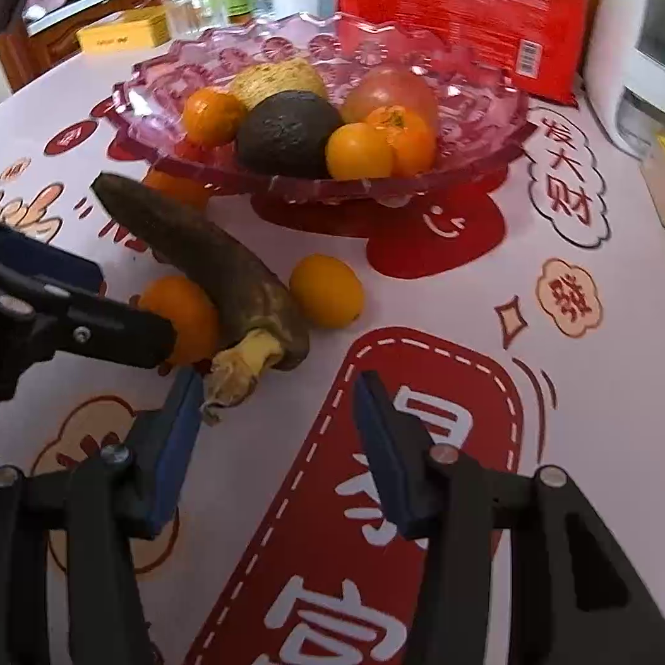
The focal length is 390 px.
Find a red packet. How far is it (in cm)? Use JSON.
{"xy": [460, 15], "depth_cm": 29.1}
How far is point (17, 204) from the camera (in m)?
0.271
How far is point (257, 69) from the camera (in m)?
0.234
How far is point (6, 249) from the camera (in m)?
0.132
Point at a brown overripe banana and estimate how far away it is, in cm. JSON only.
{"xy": [207, 249], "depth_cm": 17.0}
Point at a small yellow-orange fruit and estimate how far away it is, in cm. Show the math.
Position in the image: (327, 290)
Opposite edges: (307, 256), (348, 325)
Size in the image = √((348 − 307)² + (325 − 256)²) = 80 px
Real size ≈ 3.6 cm
Depth = focal length × real size / size in the image = 390 × 3.6 / 80 = 17.6 cm
